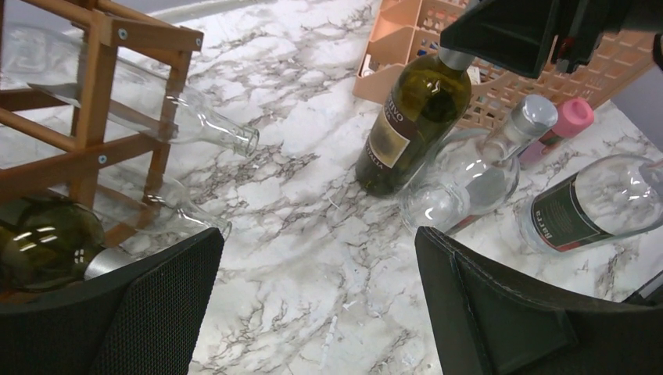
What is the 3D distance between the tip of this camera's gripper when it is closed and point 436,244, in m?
0.051

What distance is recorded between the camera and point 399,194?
1.570 feet

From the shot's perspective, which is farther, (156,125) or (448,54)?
(156,125)

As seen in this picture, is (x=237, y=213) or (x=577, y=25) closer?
(x=577, y=25)

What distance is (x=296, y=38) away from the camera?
1.907 ft

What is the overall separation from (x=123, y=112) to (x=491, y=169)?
347 millimetres

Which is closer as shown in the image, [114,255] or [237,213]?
[114,255]

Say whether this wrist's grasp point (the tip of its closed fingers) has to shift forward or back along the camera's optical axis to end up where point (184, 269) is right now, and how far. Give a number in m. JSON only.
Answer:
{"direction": "back", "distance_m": 0.039}

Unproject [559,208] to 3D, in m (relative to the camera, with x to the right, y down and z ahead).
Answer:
(0.276, 0.020, 0.412)

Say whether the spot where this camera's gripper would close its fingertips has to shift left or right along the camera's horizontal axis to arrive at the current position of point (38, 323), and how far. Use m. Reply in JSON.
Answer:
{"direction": "left", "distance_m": 0.042}

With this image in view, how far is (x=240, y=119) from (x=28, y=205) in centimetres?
29.2

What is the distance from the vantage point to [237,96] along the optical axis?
51.7cm

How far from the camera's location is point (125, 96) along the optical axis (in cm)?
31.0

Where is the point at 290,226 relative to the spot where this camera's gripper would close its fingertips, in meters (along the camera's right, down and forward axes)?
(-0.051, 0.026, 0.296)

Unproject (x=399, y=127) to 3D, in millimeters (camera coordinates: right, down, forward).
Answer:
(65, -64, 341)

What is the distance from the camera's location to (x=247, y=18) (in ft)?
1.927

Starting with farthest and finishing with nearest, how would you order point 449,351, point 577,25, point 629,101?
point 629,101
point 577,25
point 449,351

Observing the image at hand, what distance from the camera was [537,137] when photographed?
274 millimetres

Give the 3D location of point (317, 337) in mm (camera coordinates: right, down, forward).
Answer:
(-20, 170, 395)

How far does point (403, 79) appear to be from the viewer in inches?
12.56

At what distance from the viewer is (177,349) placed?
0.346 ft

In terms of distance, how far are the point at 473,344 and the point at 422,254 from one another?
0.169 feet

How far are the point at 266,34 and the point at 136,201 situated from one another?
1.181 feet

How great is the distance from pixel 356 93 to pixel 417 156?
216 millimetres

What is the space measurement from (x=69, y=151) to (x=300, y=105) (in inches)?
12.37

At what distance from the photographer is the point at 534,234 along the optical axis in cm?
45.8

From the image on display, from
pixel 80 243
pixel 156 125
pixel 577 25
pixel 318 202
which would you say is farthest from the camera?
pixel 318 202
